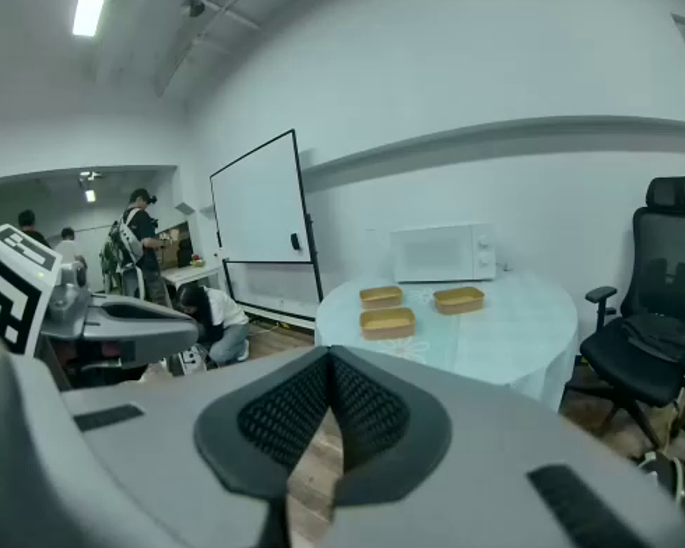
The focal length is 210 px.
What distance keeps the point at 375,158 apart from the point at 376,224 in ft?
1.454

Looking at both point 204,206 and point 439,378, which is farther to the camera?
point 204,206

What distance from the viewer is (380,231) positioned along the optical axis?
1.397m

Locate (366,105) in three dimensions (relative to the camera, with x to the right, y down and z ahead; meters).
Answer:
(0.155, -0.994, 1.020)

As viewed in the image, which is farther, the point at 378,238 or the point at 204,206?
the point at 204,206

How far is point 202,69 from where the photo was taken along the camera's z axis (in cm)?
150.5

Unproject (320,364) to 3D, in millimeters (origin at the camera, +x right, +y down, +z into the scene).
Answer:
(-10, 45, 102)

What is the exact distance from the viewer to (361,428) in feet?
0.285

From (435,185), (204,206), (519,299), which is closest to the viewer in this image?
(519,299)

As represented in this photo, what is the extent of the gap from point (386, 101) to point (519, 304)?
47.10 inches

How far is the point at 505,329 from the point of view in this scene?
51.3 centimetres

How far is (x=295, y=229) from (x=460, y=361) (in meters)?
1.213

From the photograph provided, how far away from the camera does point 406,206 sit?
4.129 ft

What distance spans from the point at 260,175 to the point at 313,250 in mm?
726

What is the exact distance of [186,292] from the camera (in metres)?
1.299

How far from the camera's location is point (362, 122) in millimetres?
1069

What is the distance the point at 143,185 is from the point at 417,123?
12.520 feet

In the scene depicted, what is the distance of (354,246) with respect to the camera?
154.3 cm

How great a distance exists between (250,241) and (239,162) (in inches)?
26.59

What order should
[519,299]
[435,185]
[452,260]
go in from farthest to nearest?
[435,185], [452,260], [519,299]

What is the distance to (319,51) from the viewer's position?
100.9cm

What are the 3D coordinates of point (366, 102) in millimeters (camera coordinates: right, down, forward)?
(155, -1012, 1014)
